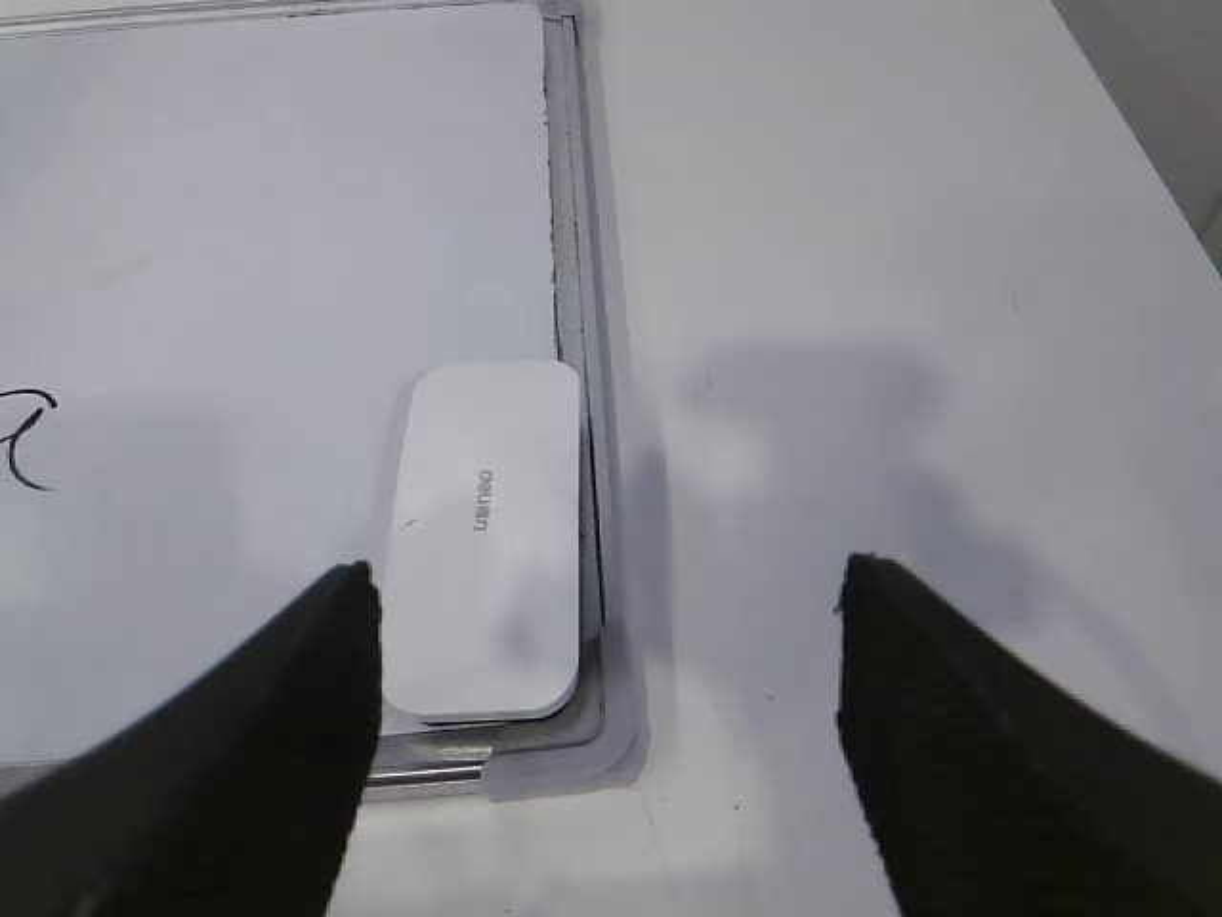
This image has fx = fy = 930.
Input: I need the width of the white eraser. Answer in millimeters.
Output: 62 millimetres.
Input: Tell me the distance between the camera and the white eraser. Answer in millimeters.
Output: 292 millimetres.
